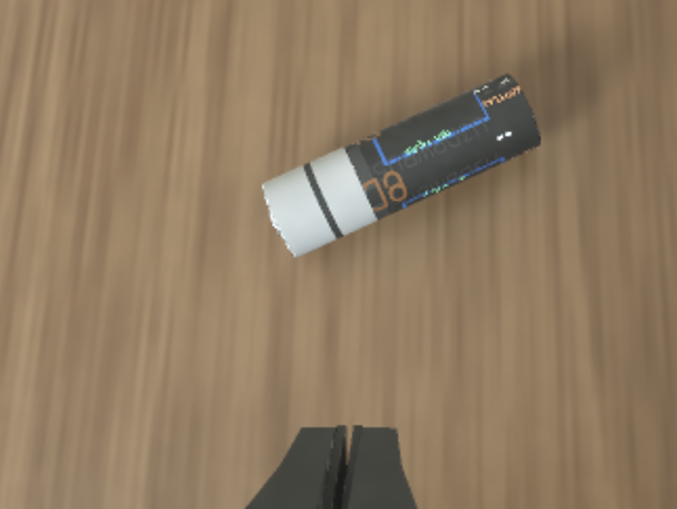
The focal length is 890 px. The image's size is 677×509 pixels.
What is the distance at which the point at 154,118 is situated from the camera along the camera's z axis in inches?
10.16

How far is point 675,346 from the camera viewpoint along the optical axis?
0.717 ft

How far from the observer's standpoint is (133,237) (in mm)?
251

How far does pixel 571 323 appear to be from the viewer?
0.737ft

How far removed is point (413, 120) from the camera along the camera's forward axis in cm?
22.5

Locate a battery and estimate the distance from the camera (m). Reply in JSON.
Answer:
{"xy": [401, 164], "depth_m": 0.221}

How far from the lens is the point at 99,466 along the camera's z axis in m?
0.238

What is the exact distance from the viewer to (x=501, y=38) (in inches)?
9.67

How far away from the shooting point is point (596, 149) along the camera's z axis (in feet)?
0.766
